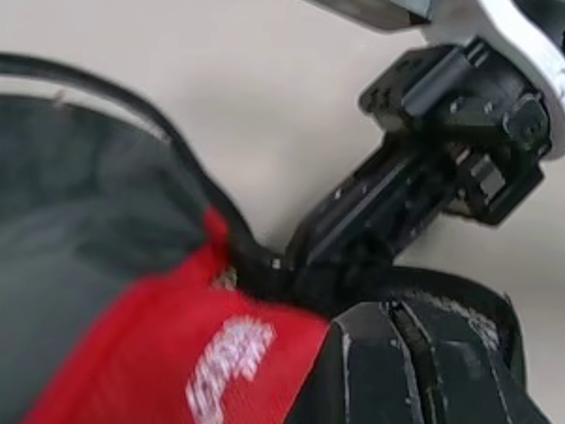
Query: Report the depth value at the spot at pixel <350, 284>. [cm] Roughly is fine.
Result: About 24 centimetres
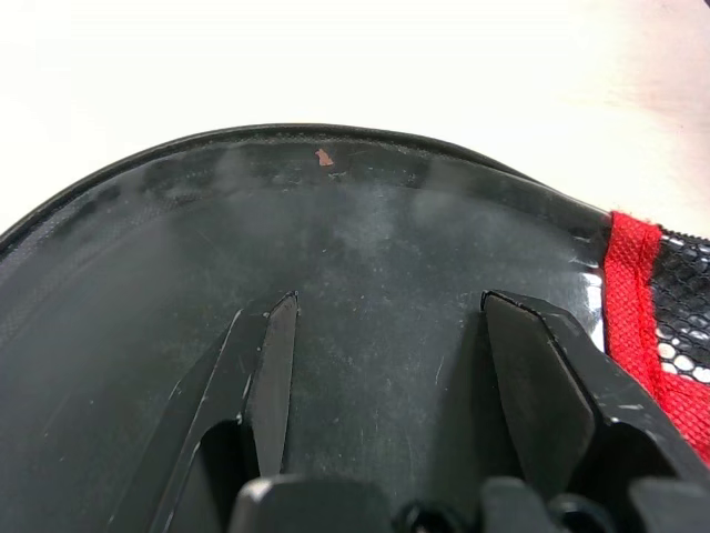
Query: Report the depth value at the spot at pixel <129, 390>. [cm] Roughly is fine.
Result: About 10 centimetres
